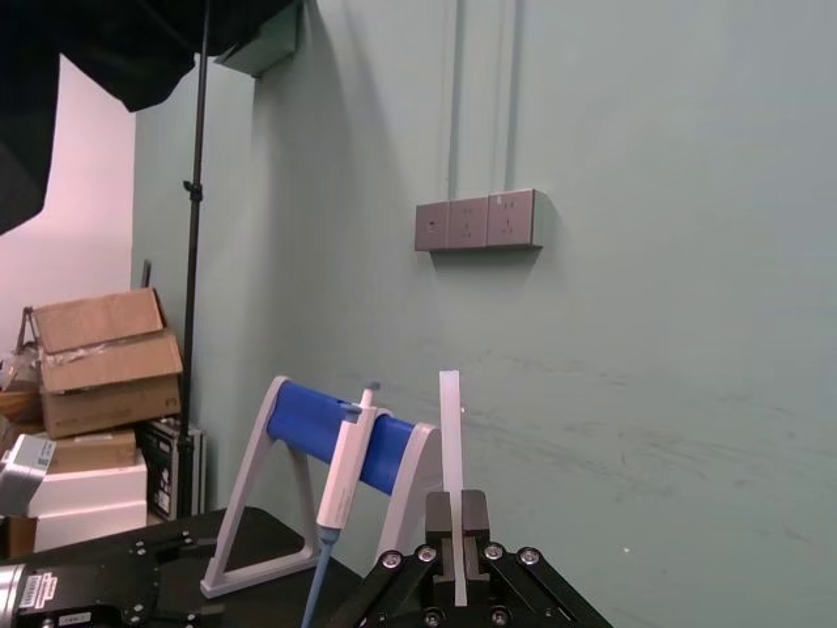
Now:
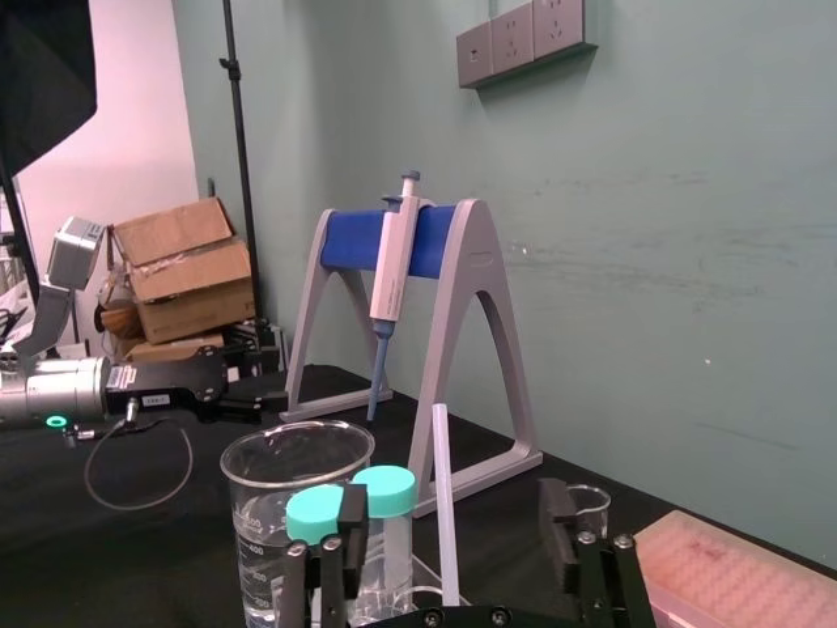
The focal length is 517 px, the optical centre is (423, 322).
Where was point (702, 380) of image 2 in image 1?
[621, 566]
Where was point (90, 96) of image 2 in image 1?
[39, 193]
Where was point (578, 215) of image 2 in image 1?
[515, 389]
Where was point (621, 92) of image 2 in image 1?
[560, 290]
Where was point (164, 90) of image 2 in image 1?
[112, 169]
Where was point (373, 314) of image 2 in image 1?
[321, 521]
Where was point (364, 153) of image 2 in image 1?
[314, 281]
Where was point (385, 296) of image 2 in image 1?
[334, 503]
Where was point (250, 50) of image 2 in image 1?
[211, 156]
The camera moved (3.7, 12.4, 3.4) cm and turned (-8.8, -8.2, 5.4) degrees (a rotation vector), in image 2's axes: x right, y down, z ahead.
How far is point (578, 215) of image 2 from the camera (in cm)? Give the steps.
In image 1: (515, 389)
Lens distortion: small
Without the rotation = (515, 389) rotated by (8.8, 8.2, -5.4) degrees = (595, 297)
Shift in y = 297 - 215 = 82 px
Pixels from centre = 297 - 322 = -25 px
Depth = (focal length * move down - pixels from centre * move ahead) / shift = (517 * 12.4 - (-25) * 3.4) / 82 = (6410.8 - (-85)) / 82 = 6495.8 / 82 = 79.2 cm
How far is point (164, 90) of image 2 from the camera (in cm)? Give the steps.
In image 1: (112, 169)
Lens distortion: small
Without the rotation = (112, 169) rotated by (8.8, 8.2, -5.4) degrees = (176, 120)
Shift in y = 120 - 90 = 30 px
Pixels from centre = 120 - 322 = -202 px
Depth = (focal length * move down - pixels from centre * move ahead) / shift = (517 * 12.4 - (-202) * 3.4) / 30 = (6410.8 - (-686.8)) / 30 = 7097.6 / 30 = 236.6 cm
